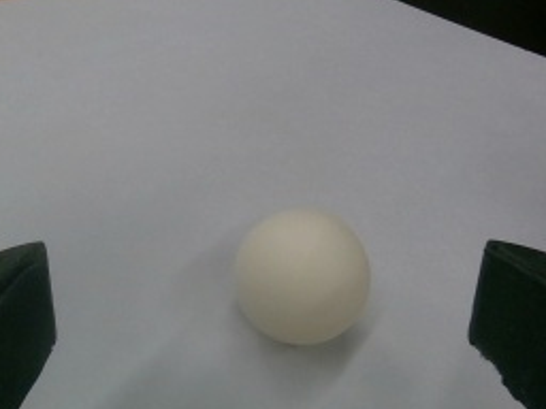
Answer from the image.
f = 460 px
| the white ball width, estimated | 0.038 m. |
